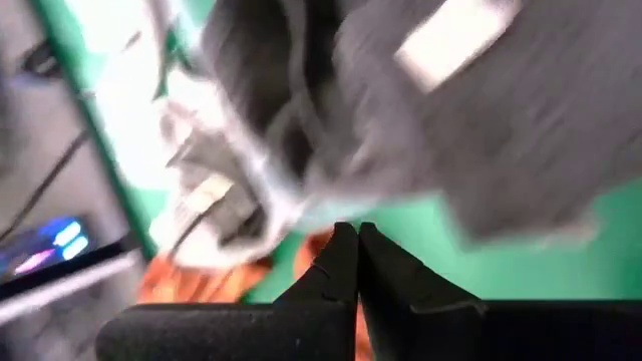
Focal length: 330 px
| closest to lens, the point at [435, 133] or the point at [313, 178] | The point at [435, 133]. |
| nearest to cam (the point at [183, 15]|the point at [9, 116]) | The point at [183, 15]. |
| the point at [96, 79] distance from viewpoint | 51.3 cm. |
